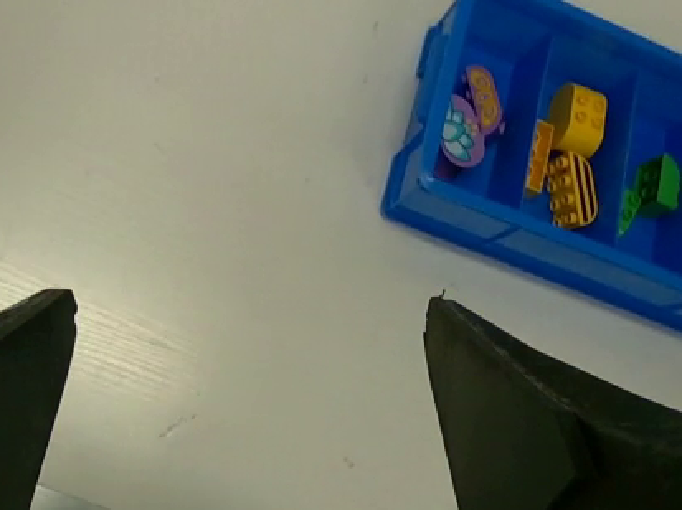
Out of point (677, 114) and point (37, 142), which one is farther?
point (677, 114)

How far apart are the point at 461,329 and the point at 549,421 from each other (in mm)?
39

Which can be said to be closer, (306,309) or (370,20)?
(306,309)

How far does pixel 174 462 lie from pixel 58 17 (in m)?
0.340

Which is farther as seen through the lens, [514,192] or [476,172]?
[476,172]

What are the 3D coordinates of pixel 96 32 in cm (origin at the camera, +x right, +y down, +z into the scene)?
(-18.8, -17.2, 47.7)

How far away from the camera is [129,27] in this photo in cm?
48.6

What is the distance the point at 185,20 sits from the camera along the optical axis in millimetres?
503

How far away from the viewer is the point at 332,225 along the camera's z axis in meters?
0.503

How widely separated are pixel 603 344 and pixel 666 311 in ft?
0.190

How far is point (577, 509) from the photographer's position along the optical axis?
7.9 cm

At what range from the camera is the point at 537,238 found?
472 mm

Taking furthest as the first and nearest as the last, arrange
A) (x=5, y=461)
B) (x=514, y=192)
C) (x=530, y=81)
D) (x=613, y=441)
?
(x=530, y=81) → (x=514, y=192) → (x=5, y=461) → (x=613, y=441)

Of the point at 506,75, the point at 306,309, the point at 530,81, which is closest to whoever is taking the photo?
the point at 306,309

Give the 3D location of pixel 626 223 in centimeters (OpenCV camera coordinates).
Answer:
(24.0, -2.7, 57.4)

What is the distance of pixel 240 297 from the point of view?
18.39 inches

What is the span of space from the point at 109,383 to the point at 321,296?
0.535ft

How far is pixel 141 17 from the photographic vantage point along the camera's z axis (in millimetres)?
491

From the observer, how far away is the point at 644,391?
0.560 m

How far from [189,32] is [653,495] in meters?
0.504

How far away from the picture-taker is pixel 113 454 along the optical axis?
0.416 metres

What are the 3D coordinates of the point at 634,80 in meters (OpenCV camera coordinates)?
(0.246, -0.148, 0.568)

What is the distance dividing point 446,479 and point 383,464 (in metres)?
0.050
